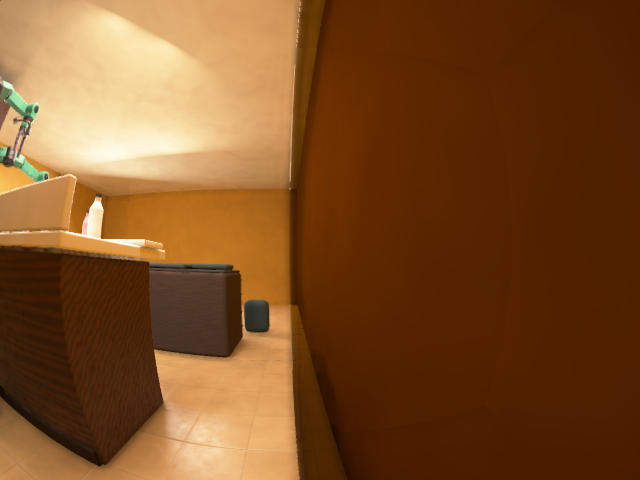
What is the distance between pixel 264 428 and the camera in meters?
0.94

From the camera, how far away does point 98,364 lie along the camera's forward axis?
1.889 feet

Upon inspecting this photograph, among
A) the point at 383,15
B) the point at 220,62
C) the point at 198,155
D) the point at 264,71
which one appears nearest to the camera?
the point at 383,15

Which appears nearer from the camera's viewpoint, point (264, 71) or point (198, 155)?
point (264, 71)

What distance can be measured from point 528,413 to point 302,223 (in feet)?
10.50

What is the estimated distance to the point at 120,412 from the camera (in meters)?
0.61

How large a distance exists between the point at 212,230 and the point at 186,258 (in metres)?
0.92

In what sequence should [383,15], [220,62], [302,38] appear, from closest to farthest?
[383,15] → [302,38] → [220,62]

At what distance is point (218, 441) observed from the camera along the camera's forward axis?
0.78 meters

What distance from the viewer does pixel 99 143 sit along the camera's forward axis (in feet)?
8.36

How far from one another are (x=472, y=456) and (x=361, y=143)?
65.3 cm

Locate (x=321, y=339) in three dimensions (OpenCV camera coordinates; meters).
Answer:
(0.009, 0.577, 1.340)

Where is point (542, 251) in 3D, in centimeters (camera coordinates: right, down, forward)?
(16.5, 0.9, 12.8)

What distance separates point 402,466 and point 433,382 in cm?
21.2

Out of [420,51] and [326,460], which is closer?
[420,51]

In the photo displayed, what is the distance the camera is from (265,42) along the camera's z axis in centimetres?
157.6

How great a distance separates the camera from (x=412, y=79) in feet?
1.00

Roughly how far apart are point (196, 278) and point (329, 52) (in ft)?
6.46

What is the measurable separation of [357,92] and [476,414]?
2.421 feet

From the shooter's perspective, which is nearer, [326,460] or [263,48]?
[326,460]

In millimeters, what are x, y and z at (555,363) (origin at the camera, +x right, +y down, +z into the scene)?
(168, 88, 100)

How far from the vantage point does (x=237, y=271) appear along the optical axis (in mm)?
2516

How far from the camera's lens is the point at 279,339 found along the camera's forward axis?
261.6 centimetres
